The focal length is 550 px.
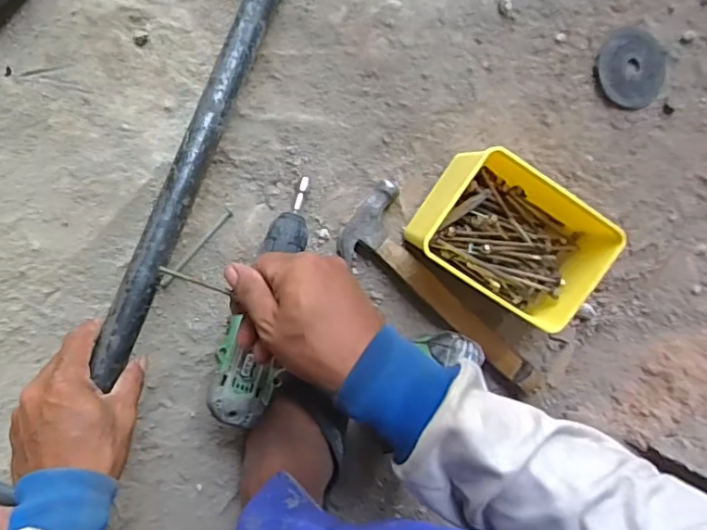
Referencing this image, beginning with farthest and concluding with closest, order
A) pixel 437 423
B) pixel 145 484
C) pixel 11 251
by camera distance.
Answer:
pixel 145 484 → pixel 11 251 → pixel 437 423

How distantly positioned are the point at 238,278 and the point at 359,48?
279 millimetres

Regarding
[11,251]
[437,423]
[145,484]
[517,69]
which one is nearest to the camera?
[437,423]

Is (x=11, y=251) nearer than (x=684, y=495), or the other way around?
(x=684, y=495)

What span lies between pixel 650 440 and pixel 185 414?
0.432 m

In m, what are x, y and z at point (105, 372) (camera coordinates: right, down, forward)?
(-0.197, 0.085, 0.407)

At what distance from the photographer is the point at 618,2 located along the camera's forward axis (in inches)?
23.92

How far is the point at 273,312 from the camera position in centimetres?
36.2

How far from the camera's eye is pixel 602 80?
602 millimetres

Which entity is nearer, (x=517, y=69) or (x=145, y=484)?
(x=145, y=484)

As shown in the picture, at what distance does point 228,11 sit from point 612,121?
0.393 meters

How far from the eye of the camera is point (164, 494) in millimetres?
525

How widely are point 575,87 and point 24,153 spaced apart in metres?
0.536

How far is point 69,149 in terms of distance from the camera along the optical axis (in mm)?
472

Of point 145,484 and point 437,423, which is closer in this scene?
point 437,423

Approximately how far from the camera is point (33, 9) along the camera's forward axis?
0.455 metres

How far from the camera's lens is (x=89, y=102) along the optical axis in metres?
0.476

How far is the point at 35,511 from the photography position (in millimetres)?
333

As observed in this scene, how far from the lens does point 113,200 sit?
482mm

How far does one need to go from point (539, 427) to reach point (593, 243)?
26.8 centimetres

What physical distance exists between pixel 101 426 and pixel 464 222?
364 millimetres

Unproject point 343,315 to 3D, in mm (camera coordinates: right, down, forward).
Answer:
(-10, 32, 353)

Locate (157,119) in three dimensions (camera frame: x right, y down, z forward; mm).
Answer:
(-187, -138, 496)
